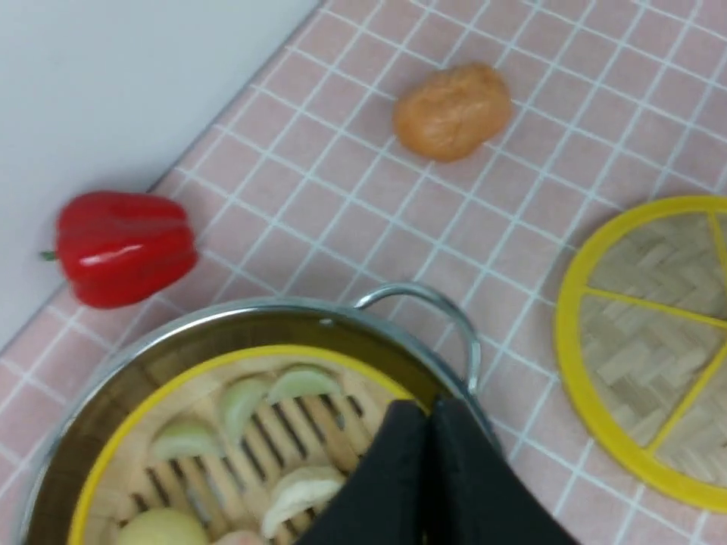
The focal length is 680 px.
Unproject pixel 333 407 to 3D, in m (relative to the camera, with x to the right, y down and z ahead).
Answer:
(-0.017, 0.080, 0.404)

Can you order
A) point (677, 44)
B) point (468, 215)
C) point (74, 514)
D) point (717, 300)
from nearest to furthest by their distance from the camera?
point (74, 514), point (717, 300), point (468, 215), point (677, 44)

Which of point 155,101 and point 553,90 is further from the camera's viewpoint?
point 553,90

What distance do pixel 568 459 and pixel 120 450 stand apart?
0.822ft

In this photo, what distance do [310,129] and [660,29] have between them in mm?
295

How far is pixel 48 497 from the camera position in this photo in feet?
1.127

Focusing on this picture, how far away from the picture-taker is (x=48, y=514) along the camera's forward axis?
34.3 centimetres

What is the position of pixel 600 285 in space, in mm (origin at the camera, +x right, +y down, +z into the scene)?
(153, 9, 435)

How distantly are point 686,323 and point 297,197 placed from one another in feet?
0.888

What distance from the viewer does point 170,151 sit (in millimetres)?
498

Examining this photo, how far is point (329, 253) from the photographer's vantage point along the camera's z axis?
0.464 metres

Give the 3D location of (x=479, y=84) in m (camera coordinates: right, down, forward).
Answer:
(0.078, -0.126, 0.457)

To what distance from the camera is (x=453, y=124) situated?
0.456 metres

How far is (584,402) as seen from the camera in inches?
15.86

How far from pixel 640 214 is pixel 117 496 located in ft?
1.190

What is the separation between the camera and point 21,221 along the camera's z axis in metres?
0.409

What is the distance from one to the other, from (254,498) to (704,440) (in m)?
0.263

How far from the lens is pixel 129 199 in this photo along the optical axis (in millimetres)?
424

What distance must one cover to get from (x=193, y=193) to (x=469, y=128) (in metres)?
0.195

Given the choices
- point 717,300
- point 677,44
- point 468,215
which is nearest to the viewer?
point 717,300

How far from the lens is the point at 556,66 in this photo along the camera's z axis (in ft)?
1.742

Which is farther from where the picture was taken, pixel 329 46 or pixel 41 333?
pixel 329 46

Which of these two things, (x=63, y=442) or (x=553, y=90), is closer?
(x=63, y=442)
